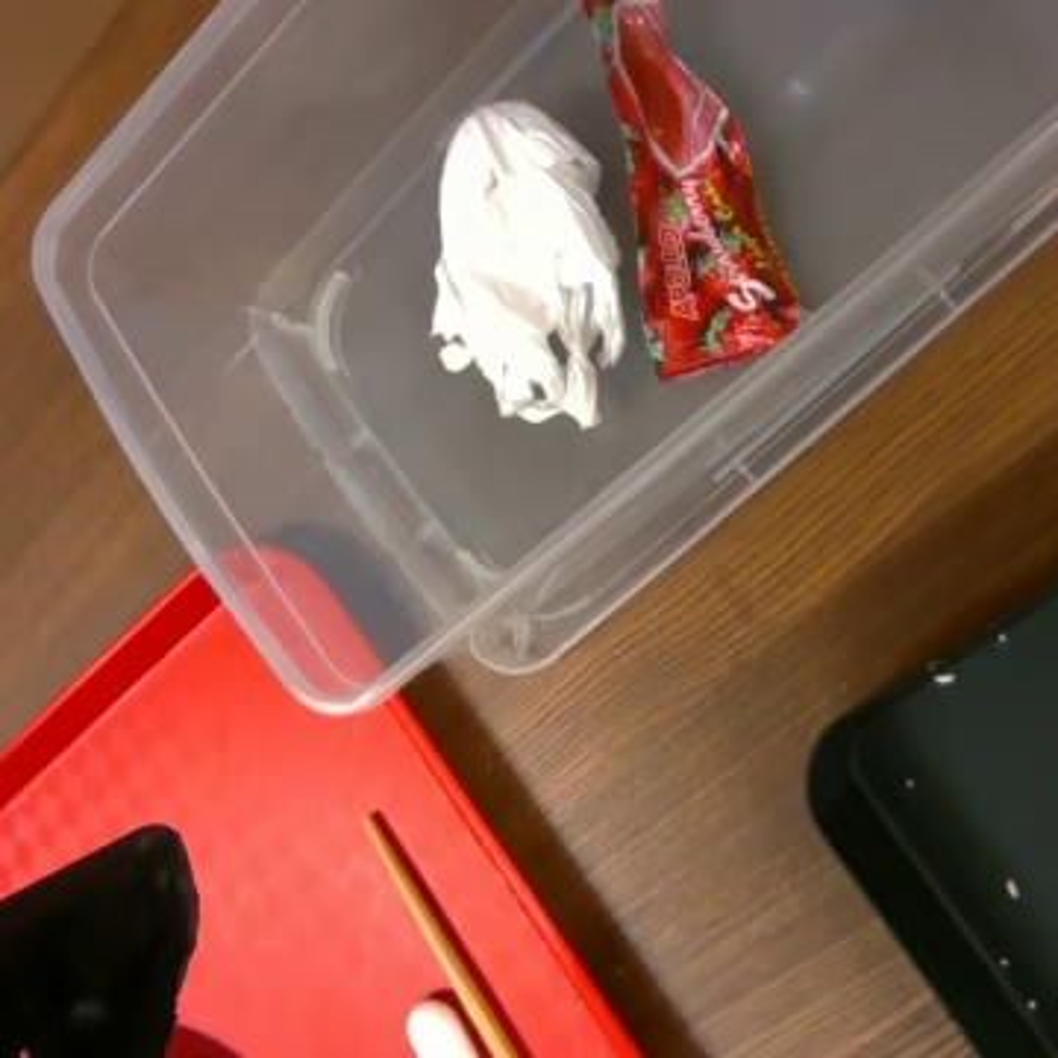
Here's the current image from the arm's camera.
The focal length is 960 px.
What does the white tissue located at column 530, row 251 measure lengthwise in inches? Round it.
4

